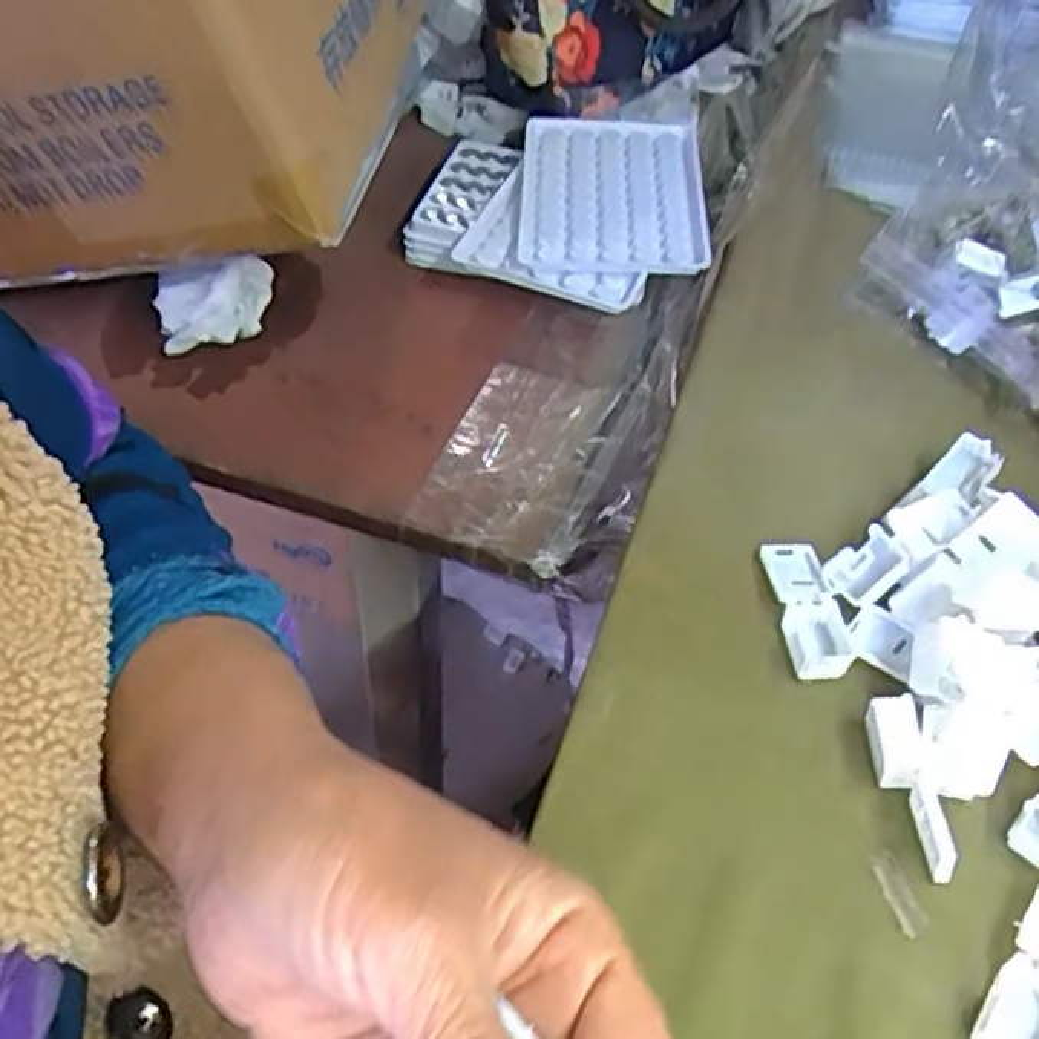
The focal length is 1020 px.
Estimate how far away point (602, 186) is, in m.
0.535
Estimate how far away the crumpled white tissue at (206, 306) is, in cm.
49.5
